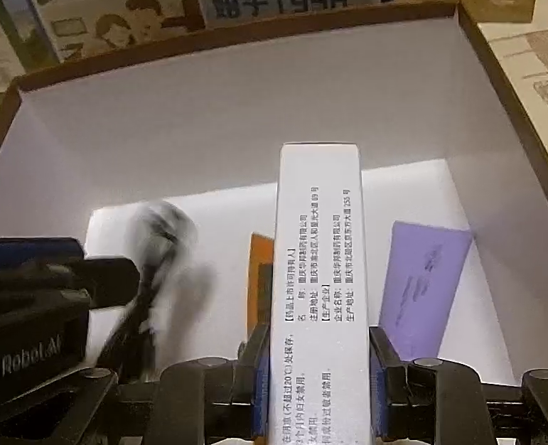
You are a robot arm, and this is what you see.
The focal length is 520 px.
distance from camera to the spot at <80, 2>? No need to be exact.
Roughly 29 centimeters
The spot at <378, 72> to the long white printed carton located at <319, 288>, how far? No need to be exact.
Roughly 18 centimeters
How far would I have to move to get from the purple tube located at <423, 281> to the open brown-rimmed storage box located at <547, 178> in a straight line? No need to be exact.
Roughly 11 centimeters
